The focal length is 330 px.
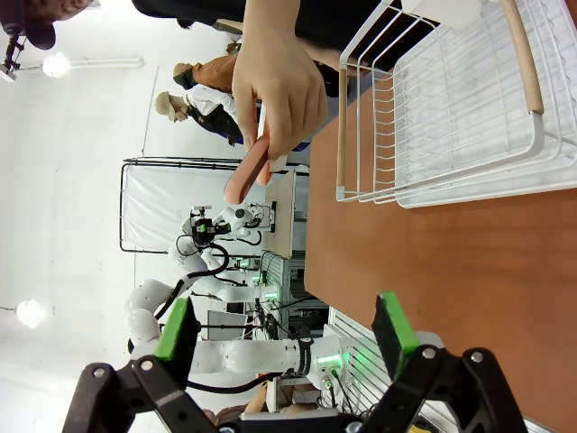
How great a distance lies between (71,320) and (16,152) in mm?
2993

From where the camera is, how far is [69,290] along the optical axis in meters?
4.314

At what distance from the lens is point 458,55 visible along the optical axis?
17.53 inches

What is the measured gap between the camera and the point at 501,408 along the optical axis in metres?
0.083

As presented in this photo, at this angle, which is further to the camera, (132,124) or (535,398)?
(132,124)

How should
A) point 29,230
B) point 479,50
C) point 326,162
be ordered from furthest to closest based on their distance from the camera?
point 29,230 > point 326,162 > point 479,50

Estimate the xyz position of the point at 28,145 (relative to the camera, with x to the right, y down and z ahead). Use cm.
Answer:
(-437.7, -128.0, 409.9)

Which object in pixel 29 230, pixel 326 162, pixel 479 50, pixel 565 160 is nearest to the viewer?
pixel 565 160

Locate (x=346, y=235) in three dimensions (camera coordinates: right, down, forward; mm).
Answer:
(161, 39, 904)

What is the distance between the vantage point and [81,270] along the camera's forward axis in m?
4.413

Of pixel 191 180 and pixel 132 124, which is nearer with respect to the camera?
pixel 191 180

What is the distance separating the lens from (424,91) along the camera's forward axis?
0.557m

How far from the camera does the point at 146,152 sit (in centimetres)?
479.9

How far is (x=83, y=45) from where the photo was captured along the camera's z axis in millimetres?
4015

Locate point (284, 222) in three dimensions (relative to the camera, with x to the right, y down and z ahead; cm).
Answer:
(-3.4, 0.3, 235.2)

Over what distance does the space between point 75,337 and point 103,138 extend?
329.5 centimetres

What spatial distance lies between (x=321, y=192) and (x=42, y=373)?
5796 mm

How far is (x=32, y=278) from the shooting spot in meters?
4.081

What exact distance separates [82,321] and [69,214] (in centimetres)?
173.8

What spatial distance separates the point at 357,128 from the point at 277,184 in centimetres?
193.5

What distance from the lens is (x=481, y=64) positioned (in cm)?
39.5

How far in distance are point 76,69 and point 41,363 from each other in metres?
5.096

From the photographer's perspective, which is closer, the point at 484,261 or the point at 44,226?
the point at 484,261
